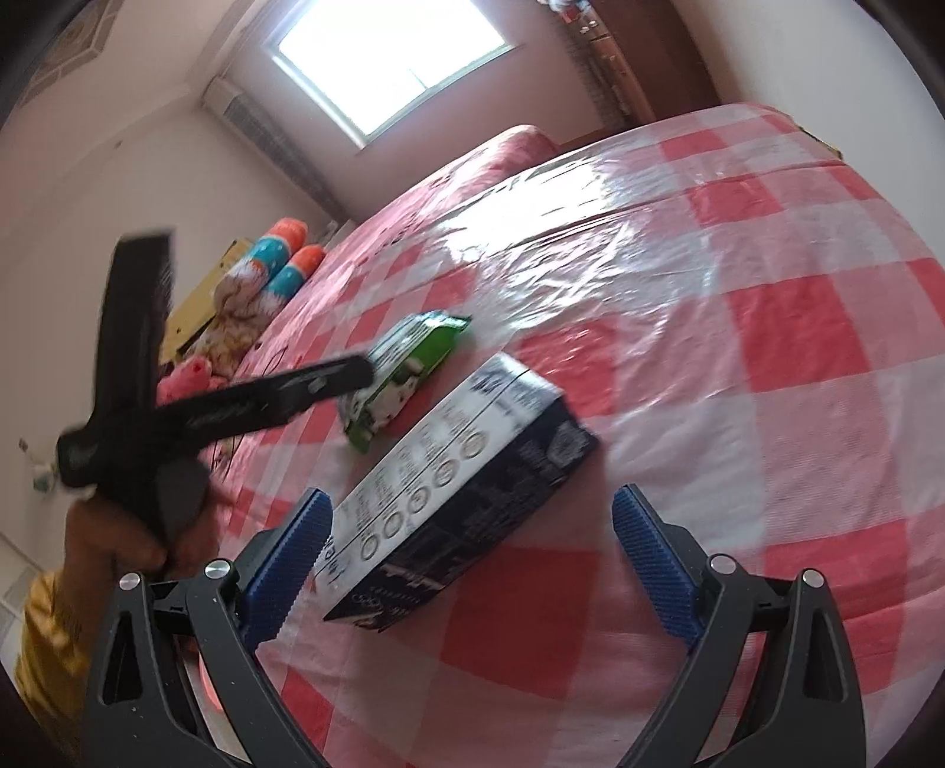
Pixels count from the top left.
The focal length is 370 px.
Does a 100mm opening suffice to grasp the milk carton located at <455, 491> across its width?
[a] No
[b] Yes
[b]
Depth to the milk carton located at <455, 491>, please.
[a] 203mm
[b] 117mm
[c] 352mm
[b]
